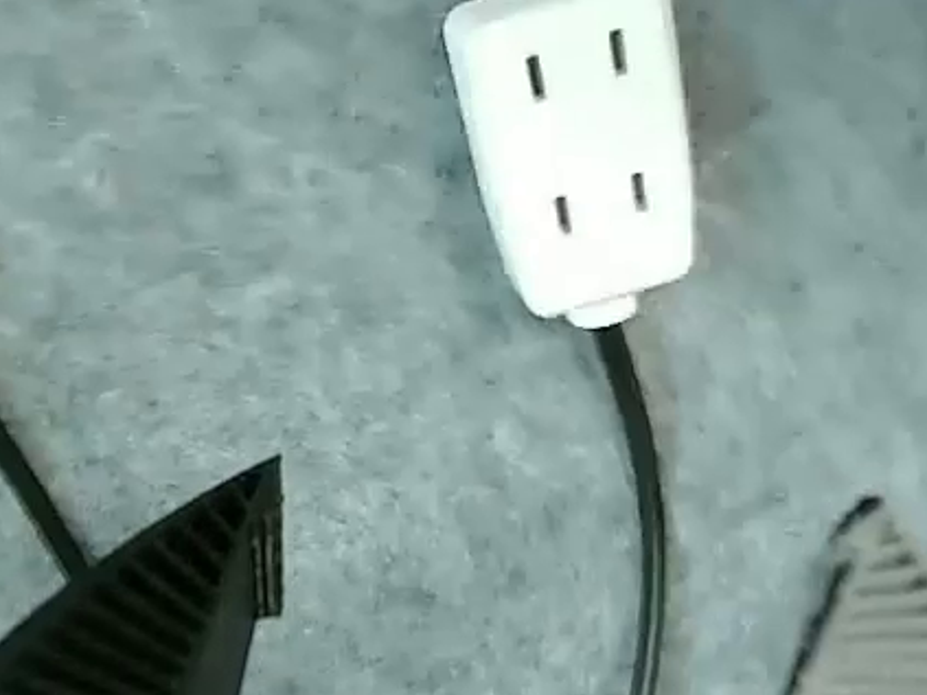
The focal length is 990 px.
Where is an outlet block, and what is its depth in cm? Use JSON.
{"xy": [575, 167], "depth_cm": 14.8}
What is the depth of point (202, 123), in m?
0.16
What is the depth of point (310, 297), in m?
0.17
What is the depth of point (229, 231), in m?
0.17
